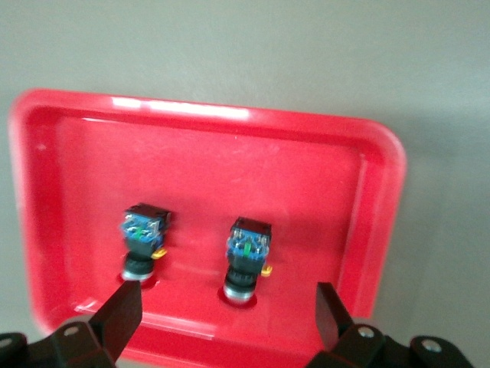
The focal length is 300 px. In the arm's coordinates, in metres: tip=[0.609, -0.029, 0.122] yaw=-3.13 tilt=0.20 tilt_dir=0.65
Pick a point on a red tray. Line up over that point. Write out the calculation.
Red tray: at (306, 176)
Where the gripper would land: (251, 240)
Offset right in the picture ≈ 0.046 m
Offset up in the picture ≈ 0.048 m
Picture right, in the arm's axes = (cos(yaw), sin(yaw)) = (cos(-3.13), sin(-3.13)) = (-1.000, -0.012)
Picture up, in the arm's axes = (-sin(yaw), cos(yaw)) = (0.012, -1.000)
Move = offset right · picture right + offset up · picture up = 0.046 · (-1.000, -0.012) + 0.048 · (0.012, -1.000) = (-0.045, -0.049) m
Goal = tip + move = (0.609, -0.029) + (-0.045, -0.049) = (0.564, -0.078) m
Length of the move = √((-0.045)² + (-0.049)²) = 0.067 m
Already lined up (within 0.02 m)? 0.067 ≥ 0.02, so no
